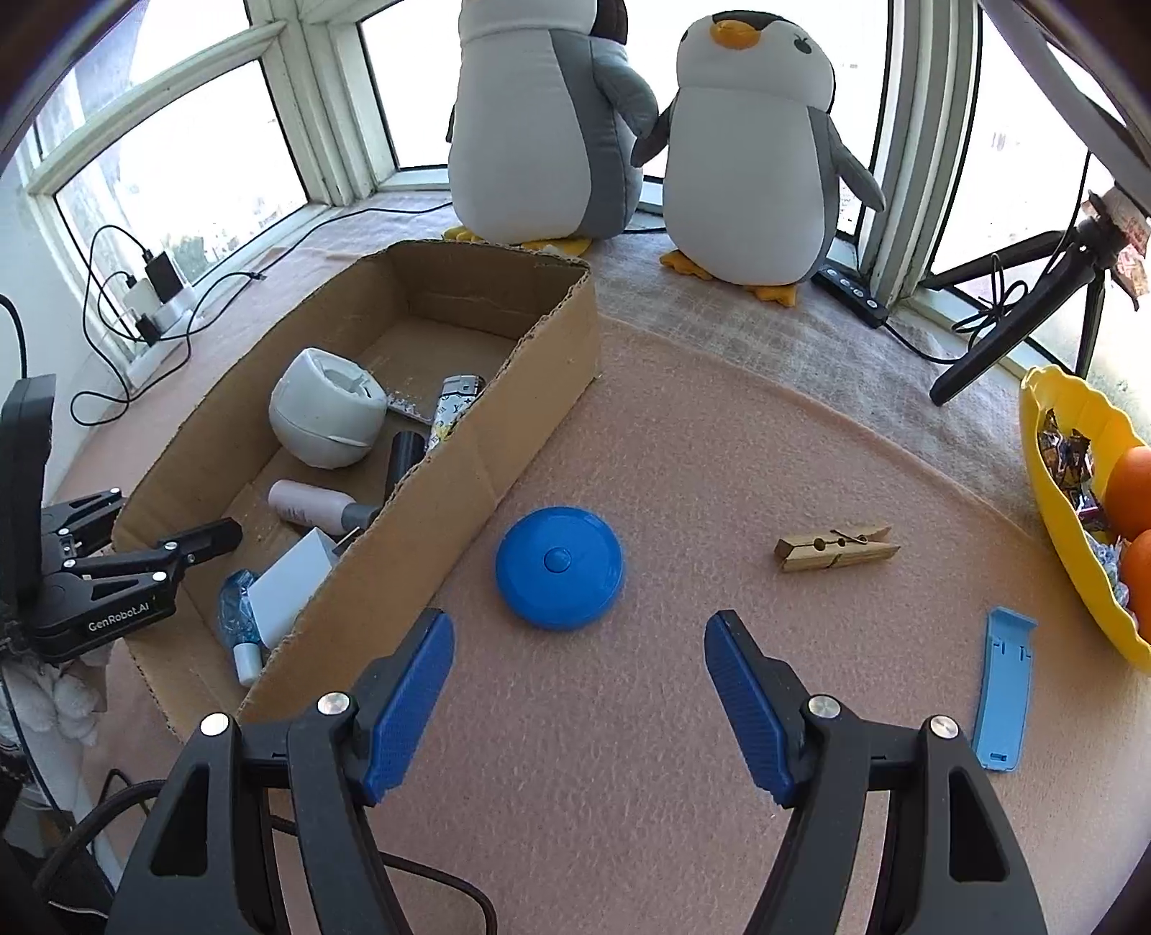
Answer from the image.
How wide is the round blue plastic disc located at (561, 559) from the gripper's point of view? Measure in metres. No need to be exact. Number only. 0.05
Farther one, the cardboard box located at (417, 313) or the round blue plastic disc located at (561, 559)? cardboard box
need distance the cardboard box located at (417, 313) to the round blue plastic disc located at (561, 559)
Measure in metres. No need to be exact. Number only. 0.22
